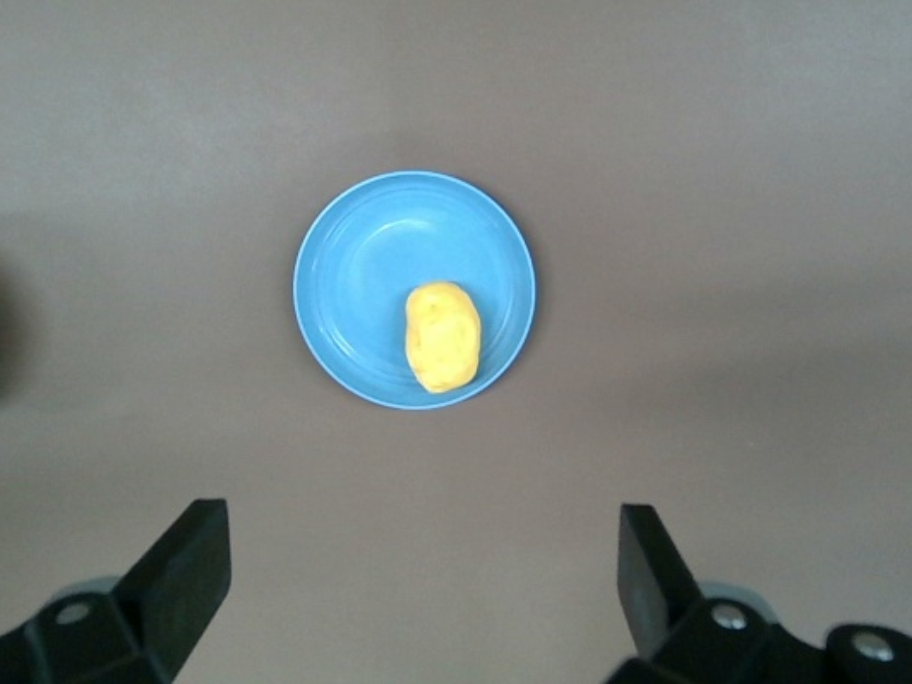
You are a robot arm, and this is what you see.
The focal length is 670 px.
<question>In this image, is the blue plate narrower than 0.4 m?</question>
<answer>yes</answer>
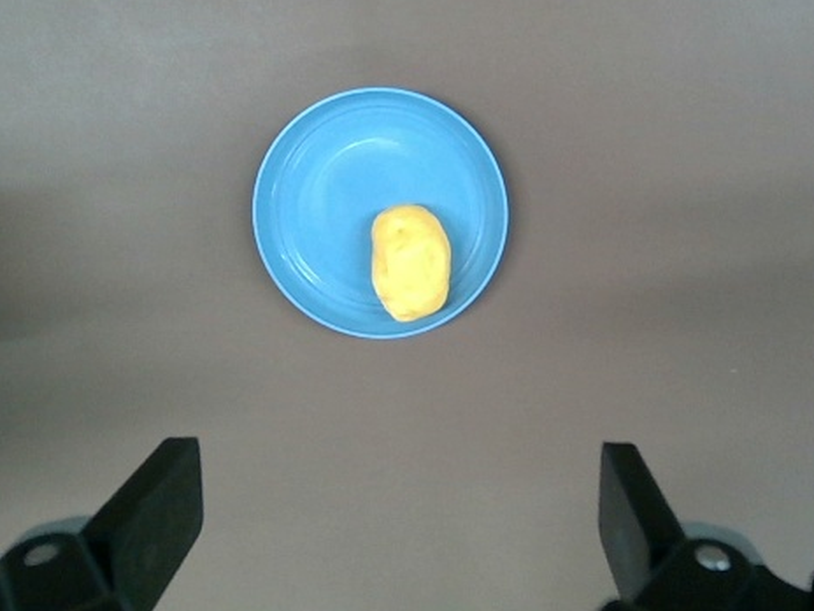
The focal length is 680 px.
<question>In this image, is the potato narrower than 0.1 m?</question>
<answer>yes</answer>
